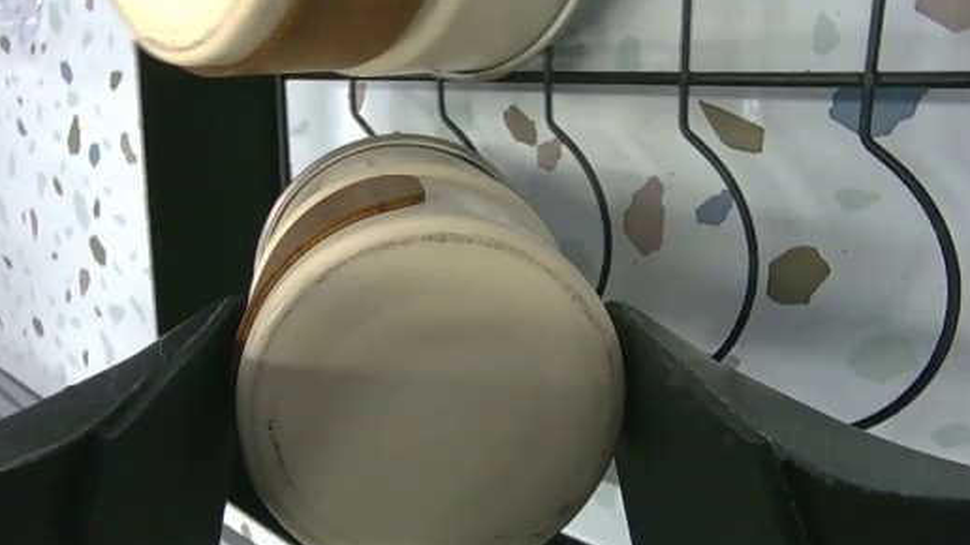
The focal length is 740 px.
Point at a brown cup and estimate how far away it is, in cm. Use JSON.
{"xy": [429, 408], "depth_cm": 11.5}
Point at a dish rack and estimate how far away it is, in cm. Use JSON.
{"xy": [203, 183], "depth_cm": 23.1}
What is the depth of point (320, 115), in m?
0.275
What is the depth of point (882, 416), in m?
0.164
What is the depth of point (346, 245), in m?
0.111
